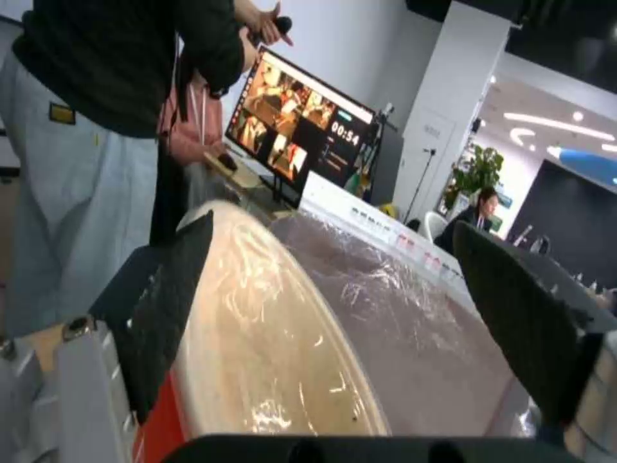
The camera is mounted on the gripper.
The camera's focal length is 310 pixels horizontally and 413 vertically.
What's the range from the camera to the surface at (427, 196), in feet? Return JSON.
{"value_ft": 17.5}
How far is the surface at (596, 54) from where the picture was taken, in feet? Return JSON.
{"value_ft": 15.0}
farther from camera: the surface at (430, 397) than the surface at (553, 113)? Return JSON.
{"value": false}
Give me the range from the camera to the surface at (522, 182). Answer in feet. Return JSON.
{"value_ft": 16.7}
